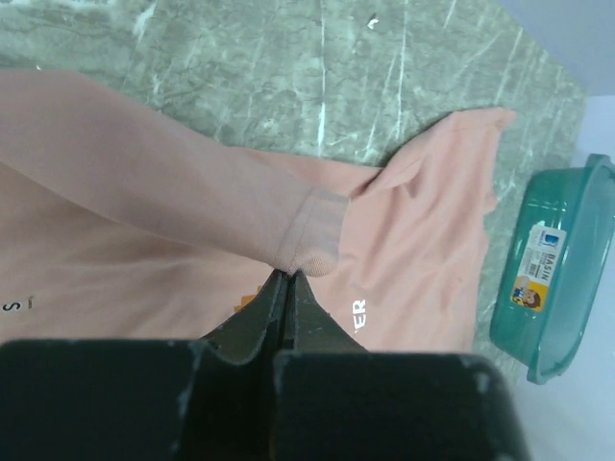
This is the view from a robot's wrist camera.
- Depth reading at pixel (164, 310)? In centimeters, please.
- Approximately 24.6 centimetres.
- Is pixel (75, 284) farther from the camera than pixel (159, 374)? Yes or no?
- Yes.
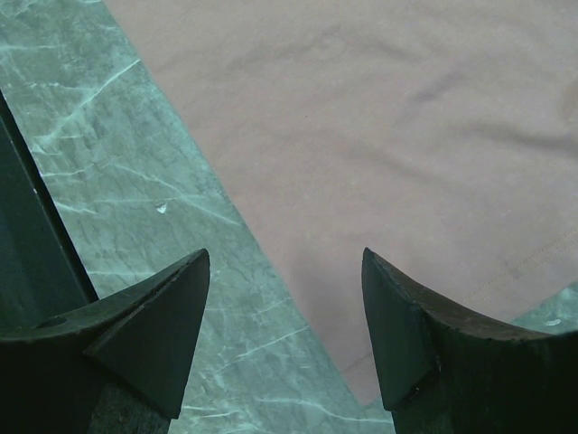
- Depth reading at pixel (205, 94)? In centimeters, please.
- Approximately 22.6 centimetres.
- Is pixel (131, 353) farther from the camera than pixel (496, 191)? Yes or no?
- No.
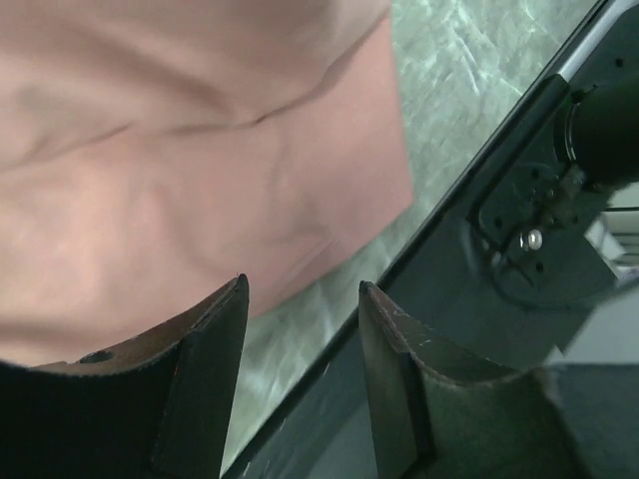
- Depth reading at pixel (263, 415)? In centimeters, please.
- Approximately 20.4 centimetres.
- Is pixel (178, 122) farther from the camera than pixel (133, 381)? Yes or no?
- Yes.
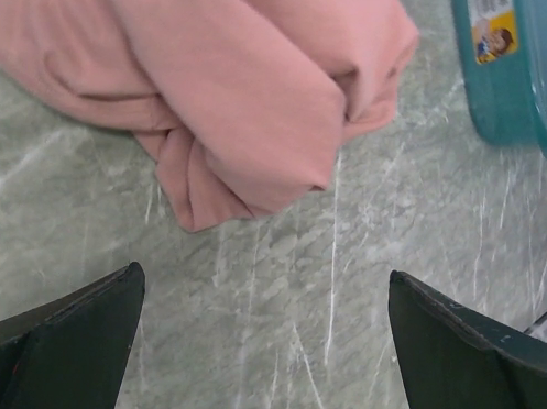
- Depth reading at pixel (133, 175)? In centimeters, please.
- Approximately 26.7 centimetres.
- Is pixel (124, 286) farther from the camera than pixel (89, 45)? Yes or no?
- No.
